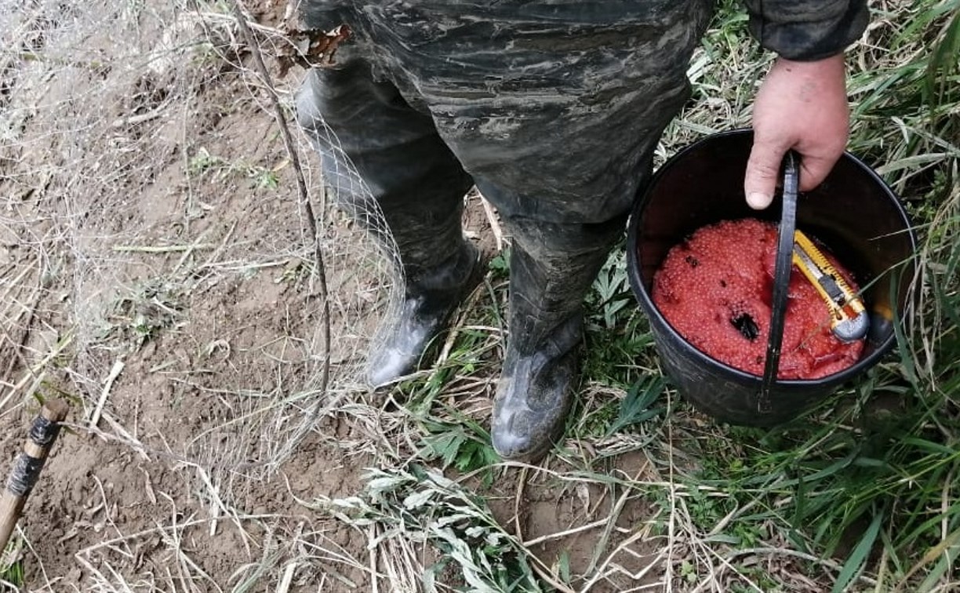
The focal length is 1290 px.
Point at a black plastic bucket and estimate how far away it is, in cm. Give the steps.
Pixel: (820, 217)
Opposite edges: (627, 269), (912, 266)
Apparent size = √((912 - 627)² + (269 - 266)²) = 285 px
Physical size ≈ 29.6 cm
Distance from the camera = focal length × physical size / apparent size = 1290 × 29.6 / 285 = 134.0 cm
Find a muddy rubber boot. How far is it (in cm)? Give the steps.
Pixel: (543, 343)
Opposite edges: (518, 459), (564, 245)
Apparent size = √((564 - 518)² + (459 - 245)²) = 219 px
Physical size ≈ 26.4 cm
Distance from the camera = focal length × physical size / apparent size = 1290 × 26.4 / 219 = 155.5 cm
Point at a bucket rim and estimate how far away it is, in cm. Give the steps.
Pixel: (707, 358)
Opposite edges: (627, 226), (895, 321)
Apparent size = √((895 - 627)² + (321 - 226)²) = 284 px
Physical size ≈ 27.7 cm
Distance from the camera = focal length × physical size / apparent size = 1290 × 27.7 / 284 = 125.8 cm
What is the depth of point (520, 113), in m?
1.131
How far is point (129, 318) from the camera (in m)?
1.796
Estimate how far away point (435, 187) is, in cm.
147.6
